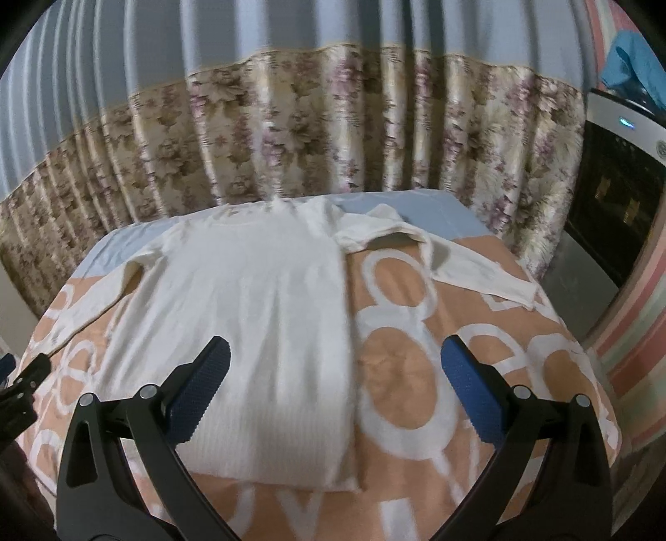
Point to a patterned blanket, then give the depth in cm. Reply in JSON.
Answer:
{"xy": [400, 366], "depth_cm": 25.5}

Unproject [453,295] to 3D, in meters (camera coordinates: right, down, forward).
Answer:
(0.167, 0.041, 0.329)

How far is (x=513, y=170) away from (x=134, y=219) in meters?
1.295

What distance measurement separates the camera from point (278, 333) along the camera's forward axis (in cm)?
29.4

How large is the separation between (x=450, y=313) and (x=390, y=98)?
58.3cm

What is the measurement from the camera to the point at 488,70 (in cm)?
49.6

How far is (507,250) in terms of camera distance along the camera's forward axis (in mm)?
406

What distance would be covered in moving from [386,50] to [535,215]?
27.10 inches

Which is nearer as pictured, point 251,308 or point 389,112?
point 251,308

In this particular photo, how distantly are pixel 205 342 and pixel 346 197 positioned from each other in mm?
442

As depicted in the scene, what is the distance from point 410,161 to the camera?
2.326 ft

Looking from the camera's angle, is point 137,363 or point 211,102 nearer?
point 137,363

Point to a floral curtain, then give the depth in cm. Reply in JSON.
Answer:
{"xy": [333, 137], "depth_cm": 68.2}

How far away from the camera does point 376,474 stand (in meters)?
0.166

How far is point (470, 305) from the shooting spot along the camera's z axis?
312 millimetres

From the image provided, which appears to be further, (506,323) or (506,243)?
(506,243)

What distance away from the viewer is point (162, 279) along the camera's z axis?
38.6cm

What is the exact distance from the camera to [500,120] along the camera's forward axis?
0.552 m

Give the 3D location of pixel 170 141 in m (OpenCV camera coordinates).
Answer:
(-0.529, -0.404, 0.640)
